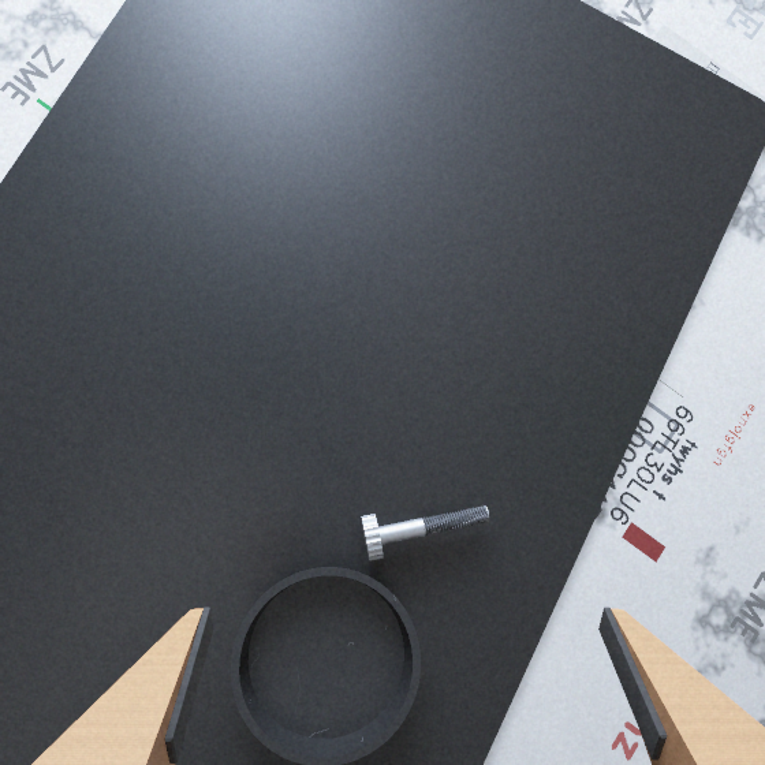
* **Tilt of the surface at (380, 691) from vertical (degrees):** 90
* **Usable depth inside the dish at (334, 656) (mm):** 13
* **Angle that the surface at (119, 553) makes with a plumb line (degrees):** 90
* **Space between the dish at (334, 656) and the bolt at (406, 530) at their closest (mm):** 6
